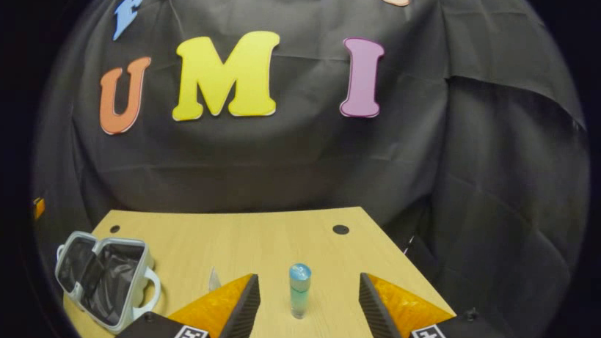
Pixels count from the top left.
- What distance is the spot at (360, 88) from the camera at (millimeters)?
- It's roughly 732 mm from the lens.
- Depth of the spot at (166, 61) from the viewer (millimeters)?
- 642 mm from the camera.
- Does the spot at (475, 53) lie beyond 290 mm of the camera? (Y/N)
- Y
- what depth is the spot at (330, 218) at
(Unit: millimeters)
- That's 764 mm.
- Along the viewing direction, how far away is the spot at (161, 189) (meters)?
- About 0.747 m.
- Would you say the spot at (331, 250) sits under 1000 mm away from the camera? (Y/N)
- Y
